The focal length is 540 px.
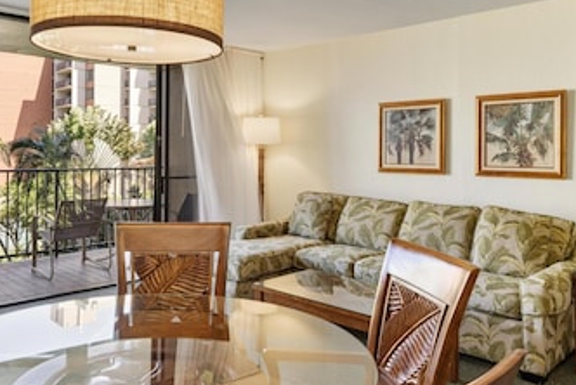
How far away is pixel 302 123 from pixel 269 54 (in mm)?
891

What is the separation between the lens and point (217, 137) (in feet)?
17.3

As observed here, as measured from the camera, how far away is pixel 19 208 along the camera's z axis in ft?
18.7

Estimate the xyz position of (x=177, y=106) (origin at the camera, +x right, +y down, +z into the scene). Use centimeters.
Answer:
(-110, -85, 516)

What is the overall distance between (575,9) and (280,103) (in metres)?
2.76

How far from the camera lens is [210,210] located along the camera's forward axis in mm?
5219

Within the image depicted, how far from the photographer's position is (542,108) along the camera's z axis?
12.9ft

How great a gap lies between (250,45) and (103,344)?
4.02m

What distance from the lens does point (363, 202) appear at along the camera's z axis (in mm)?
4717

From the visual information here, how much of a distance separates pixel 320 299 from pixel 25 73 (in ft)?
28.0

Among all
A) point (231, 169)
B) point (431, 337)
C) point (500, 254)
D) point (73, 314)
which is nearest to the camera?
point (431, 337)

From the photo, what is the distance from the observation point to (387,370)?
184 cm

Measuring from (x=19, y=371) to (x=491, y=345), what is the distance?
2667mm

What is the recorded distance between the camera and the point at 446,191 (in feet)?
14.7

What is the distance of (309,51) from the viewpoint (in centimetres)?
531

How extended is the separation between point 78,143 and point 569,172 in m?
5.77

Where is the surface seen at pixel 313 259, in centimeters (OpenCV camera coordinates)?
(18, 52, 433)

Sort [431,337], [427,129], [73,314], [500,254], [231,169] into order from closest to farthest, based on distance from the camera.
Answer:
[431,337], [73,314], [500,254], [427,129], [231,169]

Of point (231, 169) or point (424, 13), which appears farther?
point (231, 169)

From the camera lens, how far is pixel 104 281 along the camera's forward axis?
4908 millimetres

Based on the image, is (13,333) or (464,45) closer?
(13,333)

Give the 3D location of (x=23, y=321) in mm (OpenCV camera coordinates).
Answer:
(-1027, 497, 2031)

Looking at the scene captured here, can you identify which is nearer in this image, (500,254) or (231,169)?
(500,254)
